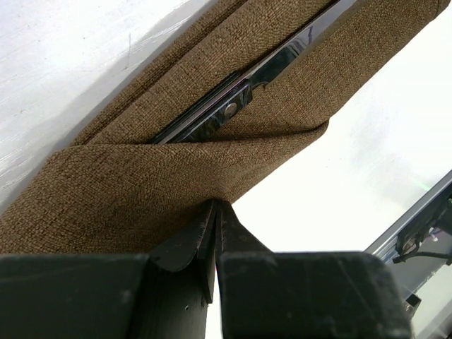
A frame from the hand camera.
Taken left-right from the claw, the cloth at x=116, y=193 is located 3.7 centimeters to the left.
